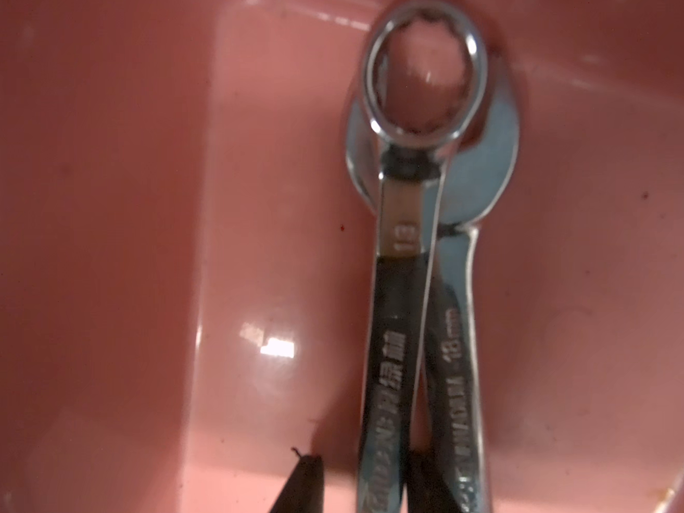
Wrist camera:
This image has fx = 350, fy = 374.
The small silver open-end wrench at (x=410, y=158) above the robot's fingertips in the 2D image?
yes

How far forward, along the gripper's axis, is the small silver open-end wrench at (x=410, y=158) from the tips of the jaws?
0.2 inches

